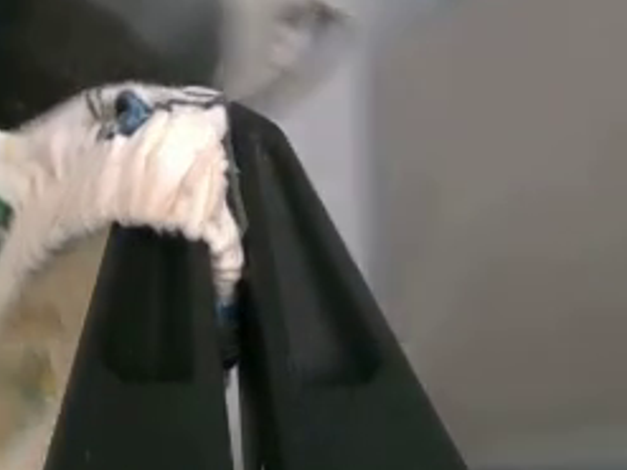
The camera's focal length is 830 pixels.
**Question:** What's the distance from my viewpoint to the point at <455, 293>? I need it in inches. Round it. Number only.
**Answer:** 50

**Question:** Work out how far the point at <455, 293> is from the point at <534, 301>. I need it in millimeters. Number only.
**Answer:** 121

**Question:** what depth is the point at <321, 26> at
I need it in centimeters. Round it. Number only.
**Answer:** 72

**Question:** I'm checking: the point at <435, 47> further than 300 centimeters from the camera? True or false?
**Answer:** false

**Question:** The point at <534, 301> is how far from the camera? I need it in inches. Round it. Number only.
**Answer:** 47

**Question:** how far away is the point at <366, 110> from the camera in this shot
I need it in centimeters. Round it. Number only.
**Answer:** 150

